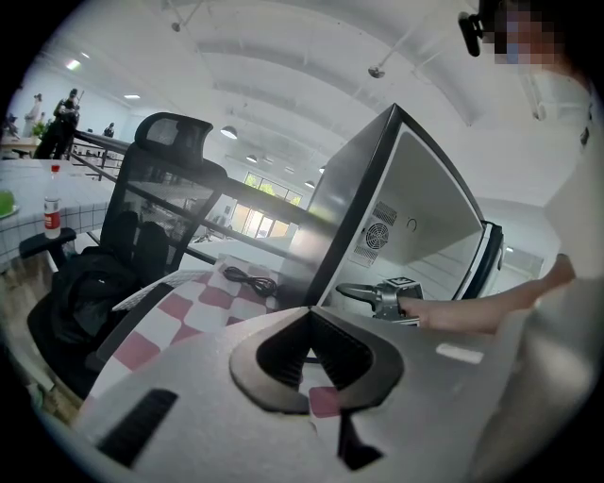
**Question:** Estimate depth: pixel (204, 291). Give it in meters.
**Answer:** 0.321 m

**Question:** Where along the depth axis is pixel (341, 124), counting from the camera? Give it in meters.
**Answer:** 2.770 m

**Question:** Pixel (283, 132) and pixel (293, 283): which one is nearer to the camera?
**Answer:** pixel (293, 283)

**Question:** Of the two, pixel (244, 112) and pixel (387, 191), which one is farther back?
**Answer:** pixel (244, 112)

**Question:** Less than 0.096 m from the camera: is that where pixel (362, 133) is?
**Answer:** no

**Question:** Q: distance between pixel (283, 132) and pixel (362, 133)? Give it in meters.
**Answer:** 4.323 m

